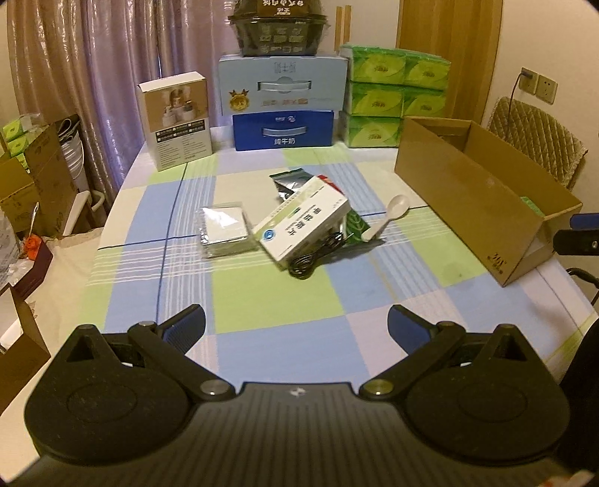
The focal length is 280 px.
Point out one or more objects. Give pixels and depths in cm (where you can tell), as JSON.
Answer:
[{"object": "black cable", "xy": [314, 258]}, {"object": "shiny square pack", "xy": [224, 228], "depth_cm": 37.3}, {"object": "white spoon", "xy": [387, 217], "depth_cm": 44.2}, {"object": "padded chair", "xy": [535, 138]}, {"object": "open cardboard box", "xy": [467, 202], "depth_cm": 37.8}, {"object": "dark bowl pack", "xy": [279, 26], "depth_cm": 43.6}]

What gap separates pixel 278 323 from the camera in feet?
0.993

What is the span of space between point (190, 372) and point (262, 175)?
50.0 cm

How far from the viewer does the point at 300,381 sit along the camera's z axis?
0.824ft

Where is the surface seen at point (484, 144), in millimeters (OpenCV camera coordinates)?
(426, -217, 507)

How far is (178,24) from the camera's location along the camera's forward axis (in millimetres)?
1014

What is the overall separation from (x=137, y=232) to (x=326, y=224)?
11.88 inches

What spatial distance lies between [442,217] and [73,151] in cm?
156.7

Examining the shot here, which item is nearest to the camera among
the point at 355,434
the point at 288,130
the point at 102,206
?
the point at 355,434

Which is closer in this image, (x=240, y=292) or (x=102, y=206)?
(x=240, y=292)

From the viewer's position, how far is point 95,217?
122.8 centimetres

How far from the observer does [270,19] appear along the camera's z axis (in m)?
0.419

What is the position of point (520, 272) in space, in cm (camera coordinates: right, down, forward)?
(34.1, 5.0, 32.6)

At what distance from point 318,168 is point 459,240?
31.2 cm

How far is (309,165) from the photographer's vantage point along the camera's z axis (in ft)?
1.863

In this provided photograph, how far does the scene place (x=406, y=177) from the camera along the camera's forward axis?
53.0 centimetres

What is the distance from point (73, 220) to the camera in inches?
36.91

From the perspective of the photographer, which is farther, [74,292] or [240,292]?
[74,292]
